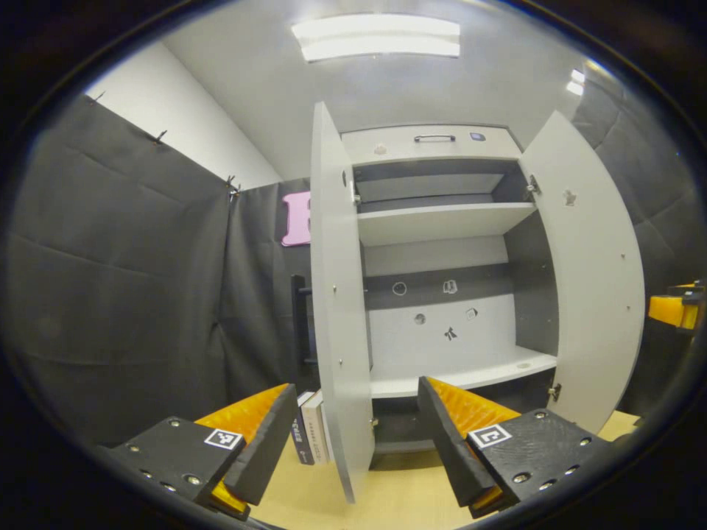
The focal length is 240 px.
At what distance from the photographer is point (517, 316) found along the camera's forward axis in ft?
1.102

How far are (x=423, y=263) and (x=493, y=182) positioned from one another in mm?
231

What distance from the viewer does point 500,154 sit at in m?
0.287

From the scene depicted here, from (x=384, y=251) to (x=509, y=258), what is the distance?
245 mm

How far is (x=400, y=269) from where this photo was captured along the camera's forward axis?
0.429 metres

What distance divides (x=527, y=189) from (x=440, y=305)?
274 mm

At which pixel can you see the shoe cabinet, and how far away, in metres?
(434, 221), 0.335 metres

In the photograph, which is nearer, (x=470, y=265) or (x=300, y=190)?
(x=470, y=265)

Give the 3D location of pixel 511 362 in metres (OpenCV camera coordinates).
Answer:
(0.226, 0.157, 0.253)

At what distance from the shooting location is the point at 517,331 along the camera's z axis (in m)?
0.328

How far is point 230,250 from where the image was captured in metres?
0.577

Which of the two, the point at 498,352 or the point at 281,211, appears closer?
the point at 498,352

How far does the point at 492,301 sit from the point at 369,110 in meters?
1.097

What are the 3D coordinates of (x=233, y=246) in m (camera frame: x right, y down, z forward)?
(-0.326, -0.059, 0.578)

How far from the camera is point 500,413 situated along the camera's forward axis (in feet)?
0.233

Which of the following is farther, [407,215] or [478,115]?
[478,115]

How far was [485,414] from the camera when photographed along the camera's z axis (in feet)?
0.242

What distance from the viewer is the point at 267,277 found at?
55.7 centimetres
